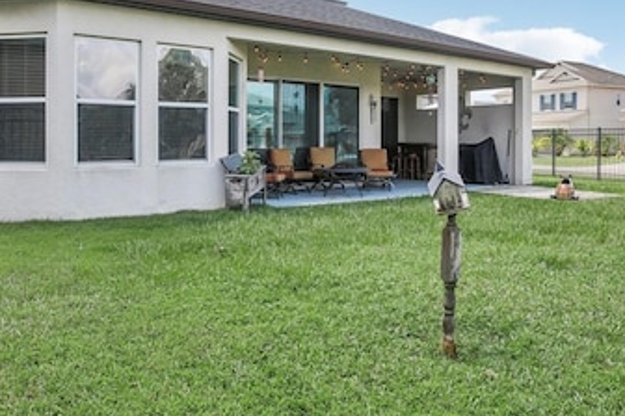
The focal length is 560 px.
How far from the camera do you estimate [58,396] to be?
3.08 metres

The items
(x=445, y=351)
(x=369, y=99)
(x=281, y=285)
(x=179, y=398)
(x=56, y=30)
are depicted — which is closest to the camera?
(x=179, y=398)

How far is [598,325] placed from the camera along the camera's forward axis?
4.08 meters

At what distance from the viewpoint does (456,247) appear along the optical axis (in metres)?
3.58

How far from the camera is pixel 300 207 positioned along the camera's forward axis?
9.90 meters

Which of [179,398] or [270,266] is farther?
[270,266]

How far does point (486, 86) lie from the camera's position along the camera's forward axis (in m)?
16.0

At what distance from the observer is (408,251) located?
251 inches

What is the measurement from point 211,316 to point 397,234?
11.7 ft

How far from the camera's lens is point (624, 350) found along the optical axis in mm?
3655

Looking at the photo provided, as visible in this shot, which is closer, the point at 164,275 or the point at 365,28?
the point at 164,275

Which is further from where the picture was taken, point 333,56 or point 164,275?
point 333,56

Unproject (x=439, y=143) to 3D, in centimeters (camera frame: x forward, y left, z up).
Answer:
(1280, -298, 152)

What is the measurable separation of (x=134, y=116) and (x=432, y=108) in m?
9.62

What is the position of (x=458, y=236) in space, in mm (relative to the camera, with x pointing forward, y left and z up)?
(3554, -935, -173)

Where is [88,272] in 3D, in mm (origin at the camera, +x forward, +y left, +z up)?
(5482, 2149, -597)

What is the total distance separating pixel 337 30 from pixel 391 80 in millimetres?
5468

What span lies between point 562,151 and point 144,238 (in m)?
33.1

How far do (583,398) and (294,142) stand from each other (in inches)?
411

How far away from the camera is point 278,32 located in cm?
980

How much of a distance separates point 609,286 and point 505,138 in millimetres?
10316

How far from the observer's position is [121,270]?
18.3 ft

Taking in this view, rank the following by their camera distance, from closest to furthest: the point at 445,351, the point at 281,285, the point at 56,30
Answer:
the point at 445,351 < the point at 281,285 < the point at 56,30
